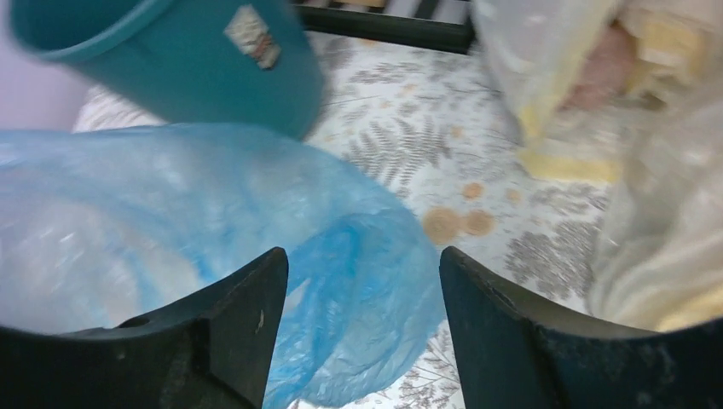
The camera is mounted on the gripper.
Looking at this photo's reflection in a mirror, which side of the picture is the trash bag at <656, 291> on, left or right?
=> Left.
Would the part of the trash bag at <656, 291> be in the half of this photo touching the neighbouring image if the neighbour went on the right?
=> Yes.
